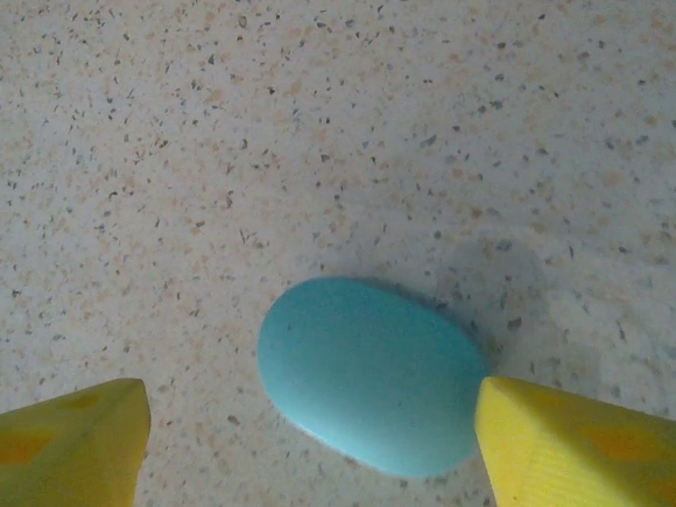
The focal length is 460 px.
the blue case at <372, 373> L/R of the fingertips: Right
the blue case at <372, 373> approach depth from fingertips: 1.5 cm
